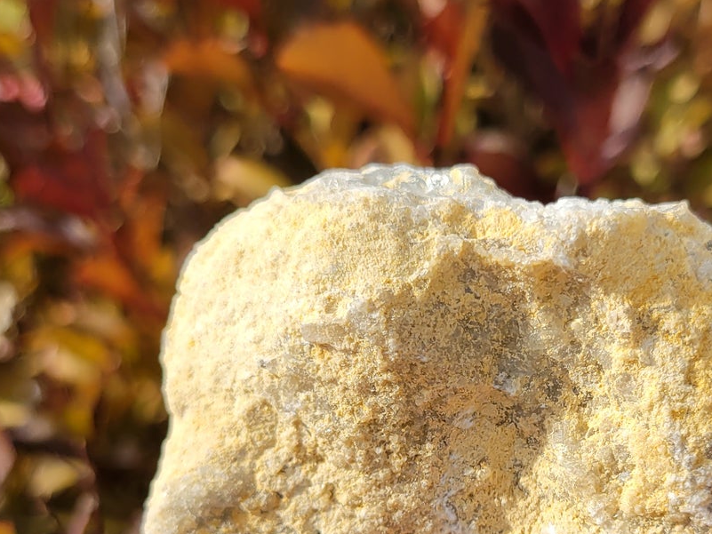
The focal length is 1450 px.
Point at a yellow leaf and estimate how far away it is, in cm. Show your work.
Location: (347, 72)
Edges: (293, 37), (413, 115)
Size in the image = √((413 - 293)² + (115 - 37)²) = 143 px
Actual size ≈ 3.0 cm
Depth = focal length × actual size / size in the image = 1450 × 3.0 / 143 = 30.4 cm
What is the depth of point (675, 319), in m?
0.251
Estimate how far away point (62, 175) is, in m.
0.345
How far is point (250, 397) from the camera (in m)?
0.261
